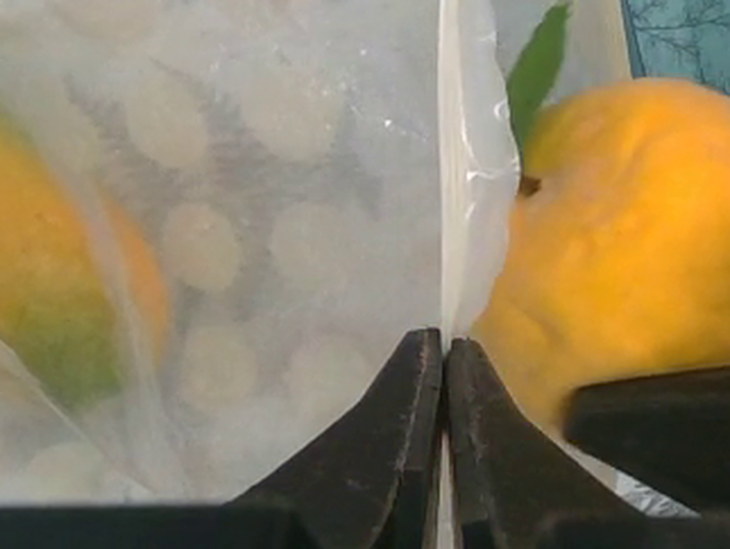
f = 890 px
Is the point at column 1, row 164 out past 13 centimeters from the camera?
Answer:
Yes.
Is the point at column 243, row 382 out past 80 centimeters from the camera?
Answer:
No.
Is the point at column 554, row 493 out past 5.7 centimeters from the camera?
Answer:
Yes.
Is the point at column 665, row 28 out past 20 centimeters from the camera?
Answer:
Yes.
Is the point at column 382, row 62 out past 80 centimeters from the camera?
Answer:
No.
